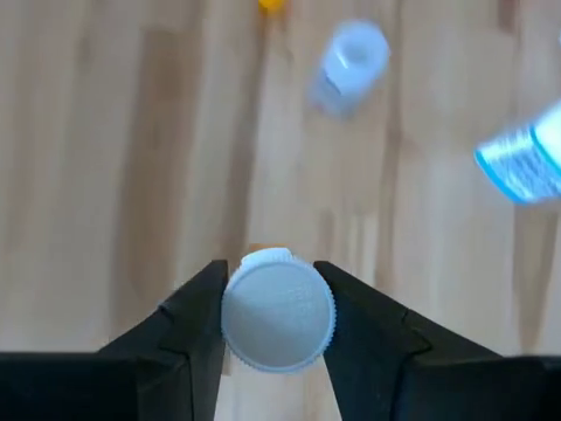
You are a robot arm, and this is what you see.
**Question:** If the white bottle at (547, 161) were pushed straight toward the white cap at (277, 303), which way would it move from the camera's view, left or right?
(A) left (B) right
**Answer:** A

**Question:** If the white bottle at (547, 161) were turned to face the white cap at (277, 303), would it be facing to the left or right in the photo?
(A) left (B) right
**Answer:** A

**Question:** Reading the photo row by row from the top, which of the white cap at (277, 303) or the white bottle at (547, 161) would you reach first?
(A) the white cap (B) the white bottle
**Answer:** B

